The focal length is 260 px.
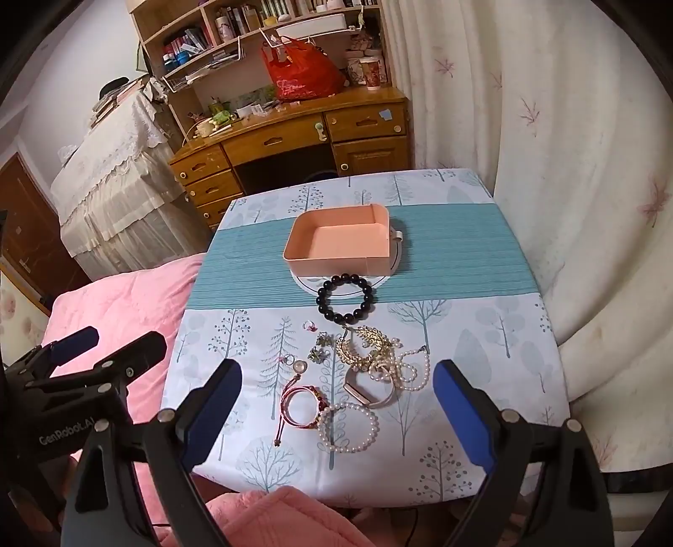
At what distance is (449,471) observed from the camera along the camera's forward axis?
0.760ft

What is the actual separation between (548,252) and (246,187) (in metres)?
1.31

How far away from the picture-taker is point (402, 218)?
1.575 ft

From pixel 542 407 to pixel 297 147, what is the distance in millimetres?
1195

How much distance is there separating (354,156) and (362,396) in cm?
104.3

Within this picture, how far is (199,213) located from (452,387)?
64.63 inches

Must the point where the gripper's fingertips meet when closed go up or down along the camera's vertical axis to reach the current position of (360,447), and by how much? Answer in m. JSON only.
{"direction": "down", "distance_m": 0.158}

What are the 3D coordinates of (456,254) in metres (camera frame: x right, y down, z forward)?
(0.204, -0.062, 0.406)

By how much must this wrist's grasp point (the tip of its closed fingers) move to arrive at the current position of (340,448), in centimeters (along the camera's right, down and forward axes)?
(0.3, 16.1, 14.9)

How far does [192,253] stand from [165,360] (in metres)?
1.00

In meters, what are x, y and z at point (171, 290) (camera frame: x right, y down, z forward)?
(-0.525, -0.001, 0.693)

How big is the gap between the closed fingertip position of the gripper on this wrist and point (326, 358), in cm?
23.3

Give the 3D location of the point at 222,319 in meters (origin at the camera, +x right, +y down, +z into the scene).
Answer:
(-0.209, 0.052, 0.432)

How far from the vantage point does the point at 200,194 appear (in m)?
1.18

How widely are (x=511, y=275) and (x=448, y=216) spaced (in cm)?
17.5

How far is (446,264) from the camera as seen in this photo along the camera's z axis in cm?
40.0

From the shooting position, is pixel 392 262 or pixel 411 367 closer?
pixel 411 367

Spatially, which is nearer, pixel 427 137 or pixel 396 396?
pixel 396 396

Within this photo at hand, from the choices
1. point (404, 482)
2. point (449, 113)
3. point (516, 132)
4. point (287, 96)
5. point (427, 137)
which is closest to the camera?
point (404, 482)

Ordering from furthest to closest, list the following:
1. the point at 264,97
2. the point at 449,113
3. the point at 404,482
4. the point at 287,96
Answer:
the point at 264,97
the point at 287,96
the point at 449,113
the point at 404,482

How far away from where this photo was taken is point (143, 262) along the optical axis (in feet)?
4.61

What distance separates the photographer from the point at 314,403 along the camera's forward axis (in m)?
0.32

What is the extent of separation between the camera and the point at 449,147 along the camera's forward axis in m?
0.66

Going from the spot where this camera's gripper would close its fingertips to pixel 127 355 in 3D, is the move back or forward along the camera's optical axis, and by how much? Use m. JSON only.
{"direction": "back", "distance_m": 0.033}

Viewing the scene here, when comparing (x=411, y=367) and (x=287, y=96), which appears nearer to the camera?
(x=411, y=367)

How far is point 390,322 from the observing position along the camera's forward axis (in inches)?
14.37

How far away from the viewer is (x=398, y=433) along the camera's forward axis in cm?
27.6
